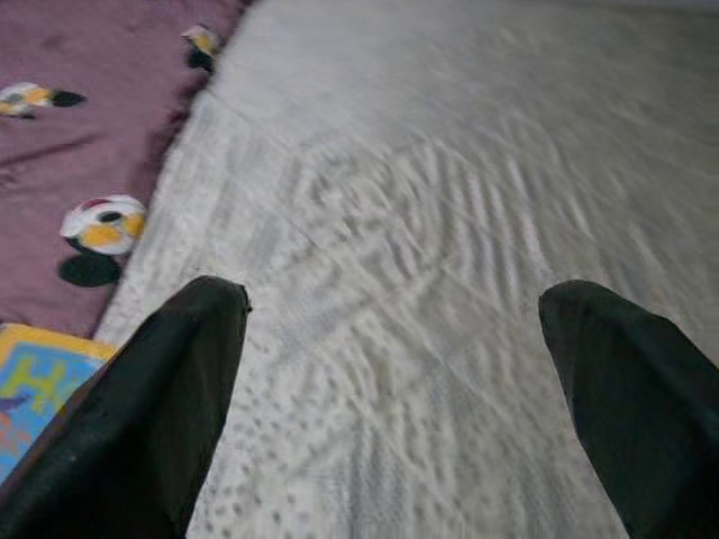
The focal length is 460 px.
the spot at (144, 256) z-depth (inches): 20.7
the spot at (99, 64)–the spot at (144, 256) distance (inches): 17.6
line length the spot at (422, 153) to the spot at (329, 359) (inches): 15.0
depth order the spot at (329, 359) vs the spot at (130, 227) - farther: spot at (130, 227)
